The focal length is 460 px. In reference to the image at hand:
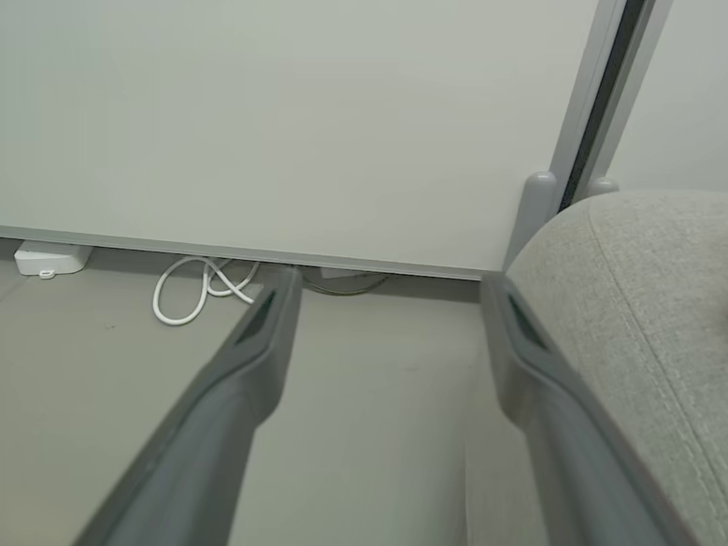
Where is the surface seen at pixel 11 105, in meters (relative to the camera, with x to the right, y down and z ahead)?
(-0.441, -0.210, 0.580)

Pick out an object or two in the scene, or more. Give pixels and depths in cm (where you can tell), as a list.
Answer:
- seat (688,350): 18.0 cm
- white box (51,258): 72.4 cm
- white cable (203,291)

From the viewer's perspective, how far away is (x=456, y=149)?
22.05 inches

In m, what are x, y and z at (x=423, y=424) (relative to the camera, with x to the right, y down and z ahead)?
(0.071, 0.182, 0.546)

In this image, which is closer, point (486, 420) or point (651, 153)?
point (486, 420)

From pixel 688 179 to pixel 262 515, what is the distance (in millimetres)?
635

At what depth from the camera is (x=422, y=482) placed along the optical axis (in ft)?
1.603

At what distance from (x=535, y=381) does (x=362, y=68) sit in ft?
1.665

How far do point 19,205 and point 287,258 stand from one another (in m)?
0.388

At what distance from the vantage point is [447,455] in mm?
514

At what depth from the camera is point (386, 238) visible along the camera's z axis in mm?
649

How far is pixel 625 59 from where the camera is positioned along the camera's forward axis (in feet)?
1.581

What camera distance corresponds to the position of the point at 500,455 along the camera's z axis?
10.83 inches

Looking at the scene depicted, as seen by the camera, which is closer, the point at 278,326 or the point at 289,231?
the point at 278,326

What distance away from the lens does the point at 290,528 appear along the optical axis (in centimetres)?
44.7

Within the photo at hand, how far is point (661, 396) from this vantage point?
171 millimetres

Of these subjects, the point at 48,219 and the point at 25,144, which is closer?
the point at 25,144

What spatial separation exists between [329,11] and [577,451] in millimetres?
524
